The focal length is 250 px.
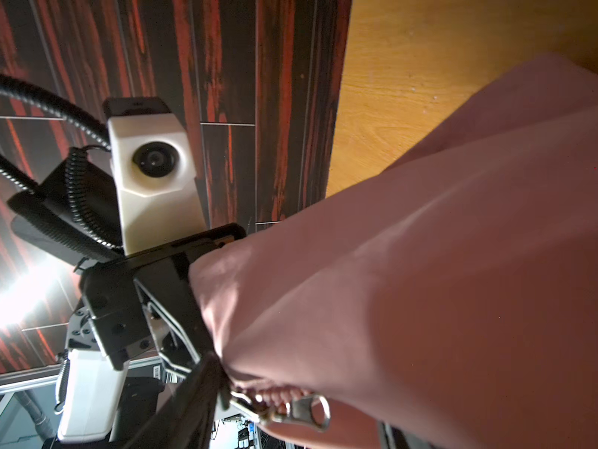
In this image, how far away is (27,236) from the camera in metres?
0.17

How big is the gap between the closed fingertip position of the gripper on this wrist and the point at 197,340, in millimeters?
43

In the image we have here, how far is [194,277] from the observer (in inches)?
5.18

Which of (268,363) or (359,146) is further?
(359,146)

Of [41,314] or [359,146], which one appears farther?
[41,314]

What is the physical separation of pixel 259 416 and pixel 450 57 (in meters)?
0.33

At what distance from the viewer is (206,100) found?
48.7 centimetres

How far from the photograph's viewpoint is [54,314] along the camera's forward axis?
58.9 cm

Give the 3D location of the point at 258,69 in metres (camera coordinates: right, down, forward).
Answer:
(-0.082, -0.288, 0.491)

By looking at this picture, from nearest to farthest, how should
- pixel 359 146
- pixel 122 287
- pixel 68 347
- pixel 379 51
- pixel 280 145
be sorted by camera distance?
pixel 122 287 < pixel 68 347 < pixel 379 51 < pixel 359 146 < pixel 280 145

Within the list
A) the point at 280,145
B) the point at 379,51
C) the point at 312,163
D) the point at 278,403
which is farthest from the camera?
the point at 312,163

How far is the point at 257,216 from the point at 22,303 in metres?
0.56

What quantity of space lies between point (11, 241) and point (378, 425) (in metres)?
0.74

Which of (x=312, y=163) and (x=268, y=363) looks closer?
(x=268, y=363)

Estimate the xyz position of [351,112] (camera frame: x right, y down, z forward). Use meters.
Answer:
(0.093, -0.187, 0.445)

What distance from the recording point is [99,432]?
1.006 feet

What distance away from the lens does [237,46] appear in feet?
1.52

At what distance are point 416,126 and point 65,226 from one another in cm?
35.4

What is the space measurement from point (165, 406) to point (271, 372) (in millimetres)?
33

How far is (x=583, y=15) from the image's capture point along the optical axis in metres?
0.17

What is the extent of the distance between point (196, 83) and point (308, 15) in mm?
246

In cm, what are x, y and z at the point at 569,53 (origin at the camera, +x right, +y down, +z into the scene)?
(18.5, -11.0, 17.6)

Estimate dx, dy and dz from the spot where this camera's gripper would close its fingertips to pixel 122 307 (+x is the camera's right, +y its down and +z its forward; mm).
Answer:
(-95, -6, 42)

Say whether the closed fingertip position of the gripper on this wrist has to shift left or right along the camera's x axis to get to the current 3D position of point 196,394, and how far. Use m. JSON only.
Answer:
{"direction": "left", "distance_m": 0.025}

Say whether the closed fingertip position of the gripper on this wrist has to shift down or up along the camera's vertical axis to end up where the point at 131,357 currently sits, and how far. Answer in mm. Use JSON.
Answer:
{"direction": "down", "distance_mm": 30}

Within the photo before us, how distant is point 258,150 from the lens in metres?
0.56

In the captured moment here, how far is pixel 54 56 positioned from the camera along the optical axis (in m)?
0.39
